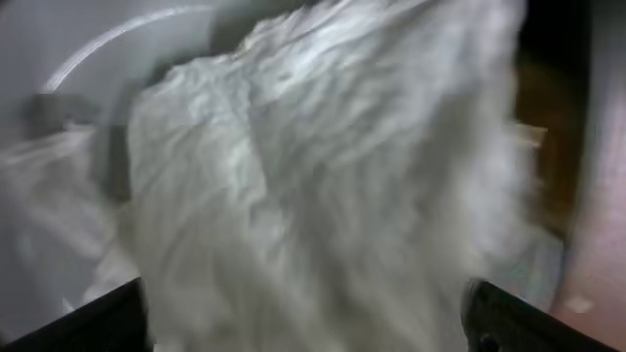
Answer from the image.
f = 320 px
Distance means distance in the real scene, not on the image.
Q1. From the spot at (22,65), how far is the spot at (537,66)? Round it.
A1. Straight line: 7 in.

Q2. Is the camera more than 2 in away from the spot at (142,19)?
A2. Yes.

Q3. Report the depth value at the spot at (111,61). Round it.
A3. Roughly 4 in from the viewpoint.

